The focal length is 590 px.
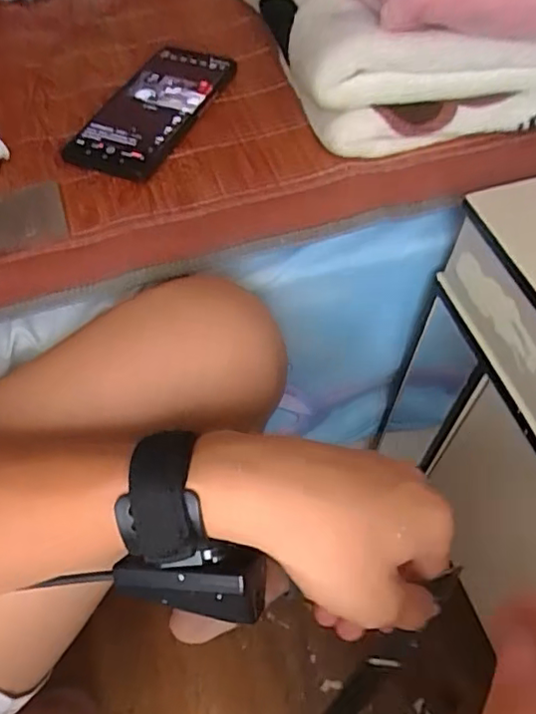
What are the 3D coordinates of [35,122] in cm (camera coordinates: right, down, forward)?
(-20.0, -20.0, 50.0)

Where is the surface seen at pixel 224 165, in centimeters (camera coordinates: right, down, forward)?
(-3.4, -14.2, 44.8)

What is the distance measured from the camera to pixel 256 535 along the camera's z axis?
23.6 centimetres

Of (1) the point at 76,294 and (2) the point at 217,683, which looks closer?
(1) the point at 76,294

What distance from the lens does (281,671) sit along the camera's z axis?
717 mm

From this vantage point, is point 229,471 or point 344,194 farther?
point 344,194

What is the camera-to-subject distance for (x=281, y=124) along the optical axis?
0.469m

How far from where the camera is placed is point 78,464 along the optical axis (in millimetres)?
248

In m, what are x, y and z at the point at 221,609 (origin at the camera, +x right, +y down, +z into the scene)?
(-0.021, 0.115, 0.260)

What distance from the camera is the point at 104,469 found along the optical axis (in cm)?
24.6

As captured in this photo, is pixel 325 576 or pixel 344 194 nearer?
pixel 325 576

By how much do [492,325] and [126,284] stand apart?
0.234 metres

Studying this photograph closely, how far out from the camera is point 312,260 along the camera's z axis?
16.16 inches

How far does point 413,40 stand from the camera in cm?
41.8

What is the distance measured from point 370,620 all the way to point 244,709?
0.546 m

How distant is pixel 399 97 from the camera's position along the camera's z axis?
43.8 cm

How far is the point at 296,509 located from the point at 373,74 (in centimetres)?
32.0

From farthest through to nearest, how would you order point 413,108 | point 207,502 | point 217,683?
point 217,683, point 413,108, point 207,502

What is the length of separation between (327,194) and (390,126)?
63mm

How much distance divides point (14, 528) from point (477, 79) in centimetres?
42.1

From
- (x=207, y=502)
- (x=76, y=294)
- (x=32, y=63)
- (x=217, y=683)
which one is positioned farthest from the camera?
(x=217, y=683)

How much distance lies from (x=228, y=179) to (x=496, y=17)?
201mm

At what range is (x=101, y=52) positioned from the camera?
0.577m
